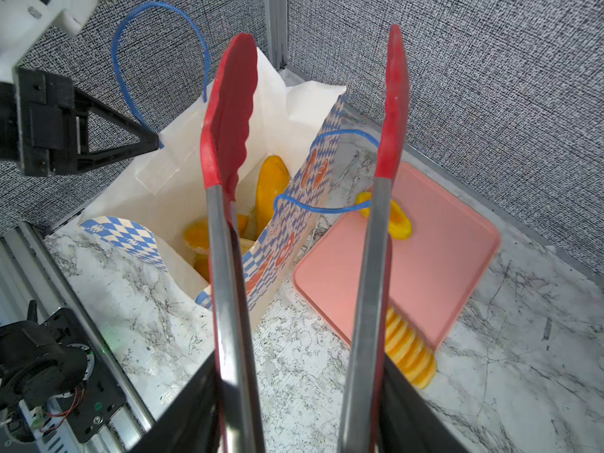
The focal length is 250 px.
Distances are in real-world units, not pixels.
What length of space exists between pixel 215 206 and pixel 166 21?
24.22 inches

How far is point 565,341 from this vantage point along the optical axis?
465 millimetres

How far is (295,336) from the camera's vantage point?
17.88 inches

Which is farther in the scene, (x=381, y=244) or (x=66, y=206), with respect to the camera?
(x=66, y=206)

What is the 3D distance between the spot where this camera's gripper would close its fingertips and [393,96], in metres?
0.11

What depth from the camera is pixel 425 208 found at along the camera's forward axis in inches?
21.94

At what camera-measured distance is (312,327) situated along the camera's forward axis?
46.1 cm

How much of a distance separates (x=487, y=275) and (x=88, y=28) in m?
0.85

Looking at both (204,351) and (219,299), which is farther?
(204,351)

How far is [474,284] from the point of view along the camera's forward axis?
489 mm

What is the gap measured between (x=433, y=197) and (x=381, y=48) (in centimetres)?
33.5

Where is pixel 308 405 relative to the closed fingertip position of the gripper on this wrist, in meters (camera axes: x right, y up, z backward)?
(0.012, -0.221, -0.319)

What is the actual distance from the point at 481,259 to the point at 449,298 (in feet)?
0.37

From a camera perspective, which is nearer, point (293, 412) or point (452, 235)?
point (293, 412)

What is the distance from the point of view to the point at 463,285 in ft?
1.62

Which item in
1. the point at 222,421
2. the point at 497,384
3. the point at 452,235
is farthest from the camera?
the point at 452,235

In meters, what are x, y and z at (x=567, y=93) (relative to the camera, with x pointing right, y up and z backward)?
(0.423, 0.198, -0.402)

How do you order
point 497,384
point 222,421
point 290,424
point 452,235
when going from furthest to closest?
point 452,235, point 497,384, point 290,424, point 222,421

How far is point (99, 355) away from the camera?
1.407 ft

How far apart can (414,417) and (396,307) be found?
44.5cm

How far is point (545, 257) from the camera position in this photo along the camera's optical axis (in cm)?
52.6

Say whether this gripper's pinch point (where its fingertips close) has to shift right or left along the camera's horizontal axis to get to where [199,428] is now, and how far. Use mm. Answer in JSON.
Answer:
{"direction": "left", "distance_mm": 26}

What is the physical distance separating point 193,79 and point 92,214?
1.682ft

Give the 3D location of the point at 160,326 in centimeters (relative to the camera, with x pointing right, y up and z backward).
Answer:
(-25.2, -16.5, -45.2)

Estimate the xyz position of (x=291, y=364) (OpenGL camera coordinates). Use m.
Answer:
(-0.019, -0.218, -0.436)

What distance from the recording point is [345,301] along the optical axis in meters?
0.48

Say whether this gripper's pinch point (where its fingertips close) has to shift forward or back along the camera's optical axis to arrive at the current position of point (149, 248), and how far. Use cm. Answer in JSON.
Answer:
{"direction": "forward", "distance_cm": 18.2}
